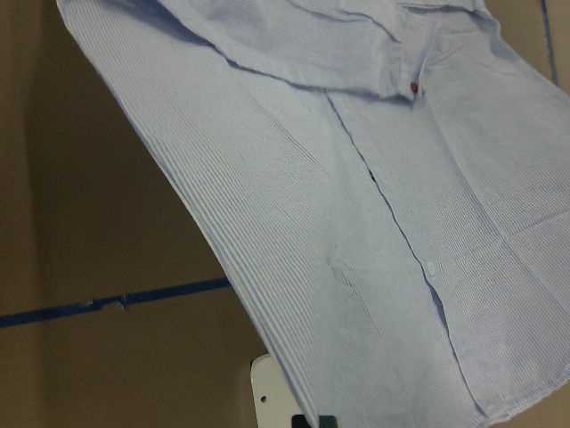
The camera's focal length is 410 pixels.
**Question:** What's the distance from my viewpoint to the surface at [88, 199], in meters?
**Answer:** about 0.369 metres

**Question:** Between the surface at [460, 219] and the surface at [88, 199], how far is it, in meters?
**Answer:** about 0.349 metres

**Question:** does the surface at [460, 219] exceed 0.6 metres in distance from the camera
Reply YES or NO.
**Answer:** NO

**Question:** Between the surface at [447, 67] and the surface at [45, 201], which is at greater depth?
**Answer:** the surface at [447, 67]

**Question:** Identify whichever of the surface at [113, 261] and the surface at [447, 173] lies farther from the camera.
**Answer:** the surface at [447, 173]

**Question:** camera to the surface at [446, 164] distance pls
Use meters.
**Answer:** about 0.434 metres

